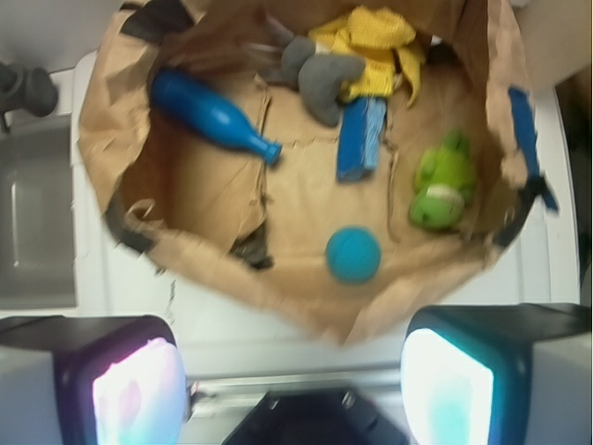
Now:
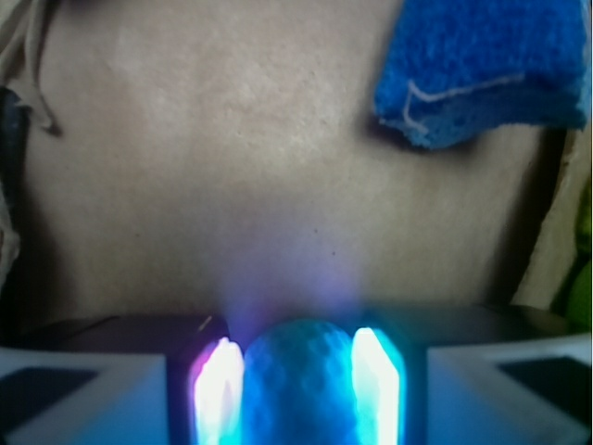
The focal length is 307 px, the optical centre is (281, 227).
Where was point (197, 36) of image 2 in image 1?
[296, 173]
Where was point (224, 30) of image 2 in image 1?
[301, 169]
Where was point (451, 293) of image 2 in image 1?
[378, 215]
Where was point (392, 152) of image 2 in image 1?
[348, 184]
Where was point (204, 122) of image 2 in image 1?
[302, 190]
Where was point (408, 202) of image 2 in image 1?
[356, 195]
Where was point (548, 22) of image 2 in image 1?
[358, 156]
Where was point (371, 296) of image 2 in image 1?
[354, 221]
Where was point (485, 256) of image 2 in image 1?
[385, 203]
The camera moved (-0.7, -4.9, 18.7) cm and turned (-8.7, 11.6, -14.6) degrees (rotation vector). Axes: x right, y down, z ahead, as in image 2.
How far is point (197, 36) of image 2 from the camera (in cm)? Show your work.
Same point in image 1: (296, 173)
Lens distortion: too large to triangulate
Estimated depth ≈ 5.3 cm
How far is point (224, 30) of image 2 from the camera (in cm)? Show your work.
Same point in image 1: (301, 169)
Lens distortion: too large to triangulate
Estimated depth ≈ 5.4 cm
